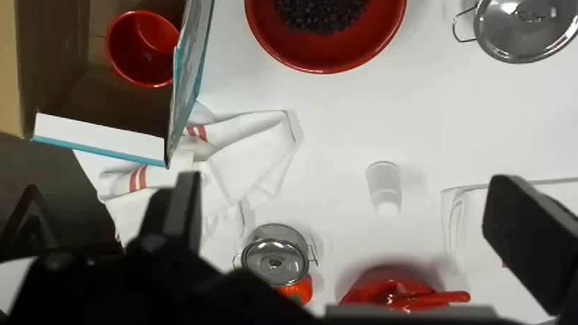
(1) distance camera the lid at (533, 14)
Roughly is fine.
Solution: 516mm.
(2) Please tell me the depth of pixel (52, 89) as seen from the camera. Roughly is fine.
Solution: 557mm.
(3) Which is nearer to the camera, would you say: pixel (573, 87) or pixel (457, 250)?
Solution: Pixel (573, 87).
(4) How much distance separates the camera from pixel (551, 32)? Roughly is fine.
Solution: 524mm.
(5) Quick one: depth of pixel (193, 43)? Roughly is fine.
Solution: 506mm.
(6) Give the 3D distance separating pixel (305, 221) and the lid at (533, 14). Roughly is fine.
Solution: 416mm.
